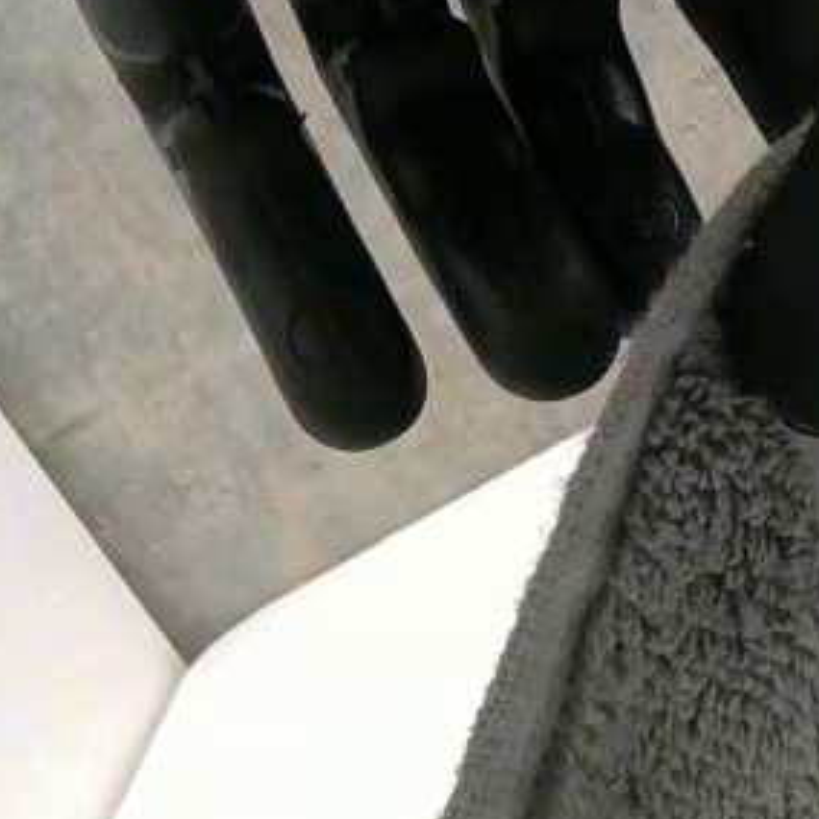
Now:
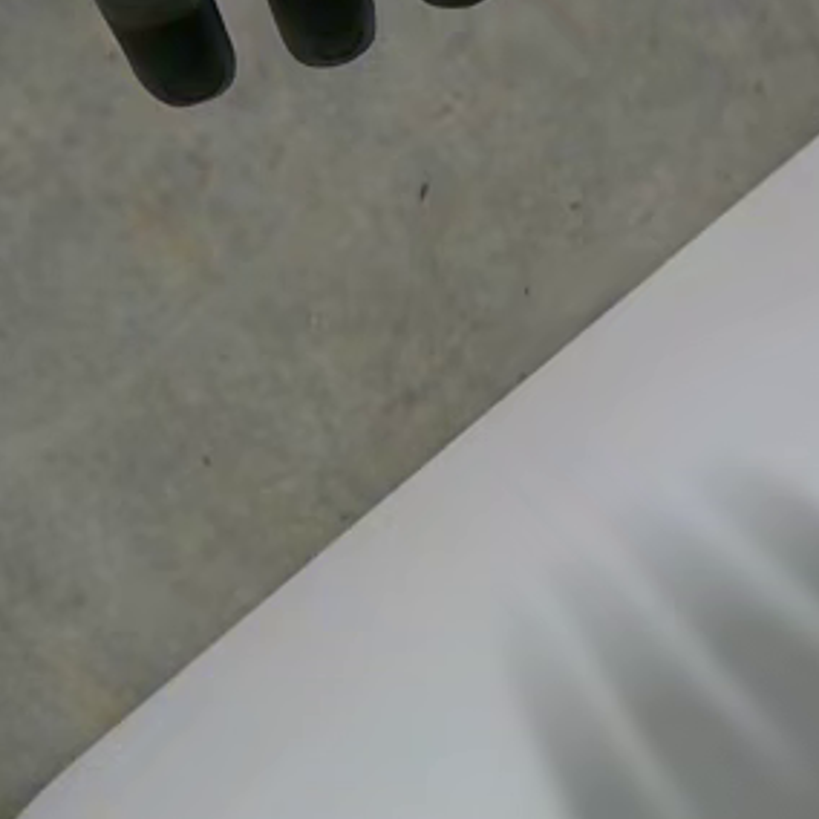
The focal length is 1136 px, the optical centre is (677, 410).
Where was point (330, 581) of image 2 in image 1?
[518, 490]
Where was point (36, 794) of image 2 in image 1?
[243, 617]
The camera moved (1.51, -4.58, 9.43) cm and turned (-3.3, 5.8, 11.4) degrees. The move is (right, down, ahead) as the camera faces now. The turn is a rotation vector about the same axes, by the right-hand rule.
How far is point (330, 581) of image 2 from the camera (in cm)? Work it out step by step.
Match in image 1: (518, 490)
Lens distortion: small
With the camera's turn undone = (518, 490) rotated by (3.3, -5.8, -11.4) degrees = (413, 468)
Shift in y = 468 − 581 = -113 px
Pixels from centre = 468 − 410 = 58 px
Depth = (focal length × move down − pixels from centre × move ahead) / shift = (1136 × (-4.58) − 58 × 9.43) / (-113) = (-5202.88 − 546.94) / (-113) = -5749.82 / (-113) = 50.9 cm
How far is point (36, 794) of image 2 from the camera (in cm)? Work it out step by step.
Match in image 1: (243, 617)
Lens distortion: too large to triangulate
Depth by eye ≈ 52.5 cm
